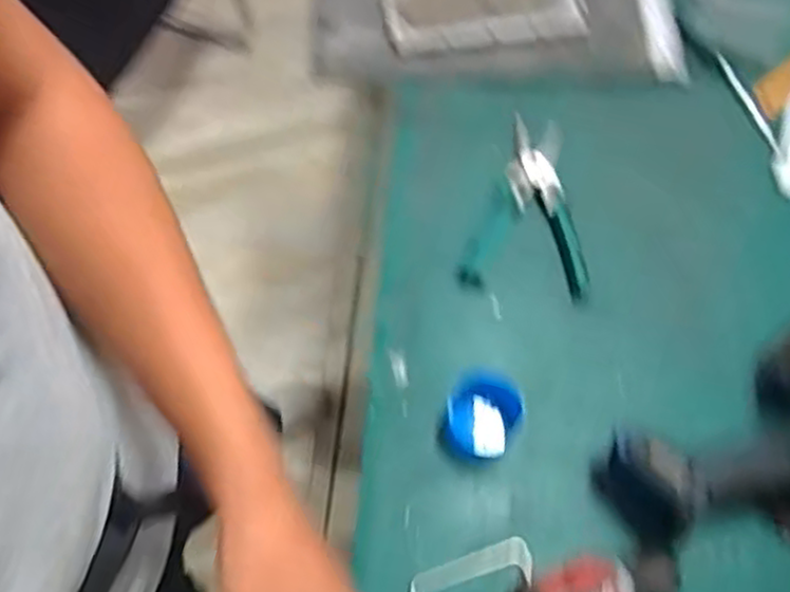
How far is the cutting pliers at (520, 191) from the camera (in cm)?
78.1
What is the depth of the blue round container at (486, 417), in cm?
67.9
